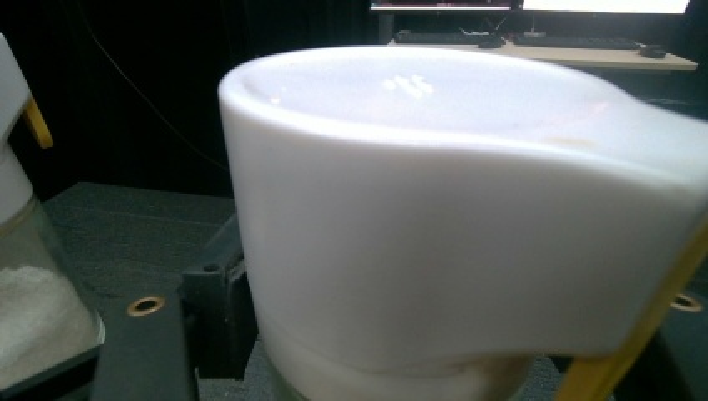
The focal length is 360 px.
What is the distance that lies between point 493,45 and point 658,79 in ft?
2.003

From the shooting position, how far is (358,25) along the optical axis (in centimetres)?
179.7

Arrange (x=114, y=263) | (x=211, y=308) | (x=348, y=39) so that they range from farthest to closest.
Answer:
(x=348, y=39), (x=114, y=263), (x=211, y=308)

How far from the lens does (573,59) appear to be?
4.417ft

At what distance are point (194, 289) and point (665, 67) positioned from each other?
1729mm

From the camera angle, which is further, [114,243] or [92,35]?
[92,35]

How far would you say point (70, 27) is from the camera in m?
1.197

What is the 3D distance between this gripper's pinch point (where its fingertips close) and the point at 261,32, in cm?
157.8

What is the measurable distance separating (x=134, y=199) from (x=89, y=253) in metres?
0.120

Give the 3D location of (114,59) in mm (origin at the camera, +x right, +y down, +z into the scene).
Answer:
(-865, -510, 1304)

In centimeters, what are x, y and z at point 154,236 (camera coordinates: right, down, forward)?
(-25.2, 4.6, 45.8)

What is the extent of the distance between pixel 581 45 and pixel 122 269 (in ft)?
5.805

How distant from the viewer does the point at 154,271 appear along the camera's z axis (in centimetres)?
40.5

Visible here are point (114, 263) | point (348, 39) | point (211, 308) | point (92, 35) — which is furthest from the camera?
point (348, 39)

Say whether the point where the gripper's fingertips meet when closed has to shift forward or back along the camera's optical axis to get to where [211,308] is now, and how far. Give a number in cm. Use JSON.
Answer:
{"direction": "back", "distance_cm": 3.6}

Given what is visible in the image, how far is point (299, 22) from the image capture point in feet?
5.888

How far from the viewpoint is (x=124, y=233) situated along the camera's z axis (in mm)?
462

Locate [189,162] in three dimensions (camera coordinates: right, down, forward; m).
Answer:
(-0.688, -0.156, 1.522)

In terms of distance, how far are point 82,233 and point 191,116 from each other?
108.2 centimetres

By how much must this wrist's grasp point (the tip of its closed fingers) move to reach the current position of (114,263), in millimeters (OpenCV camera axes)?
(-285, 66, 304)

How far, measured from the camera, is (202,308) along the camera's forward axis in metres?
0.077

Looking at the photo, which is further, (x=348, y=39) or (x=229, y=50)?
(x=348, y=39)

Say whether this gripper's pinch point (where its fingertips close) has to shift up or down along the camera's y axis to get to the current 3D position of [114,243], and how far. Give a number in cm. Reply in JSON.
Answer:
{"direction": "down", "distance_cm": 4.6}

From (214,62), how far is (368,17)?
828 millimetres

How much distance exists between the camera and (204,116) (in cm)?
143.7

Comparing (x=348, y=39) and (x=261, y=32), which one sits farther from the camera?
(x=348, y=39)

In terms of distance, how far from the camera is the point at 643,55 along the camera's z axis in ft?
4.434
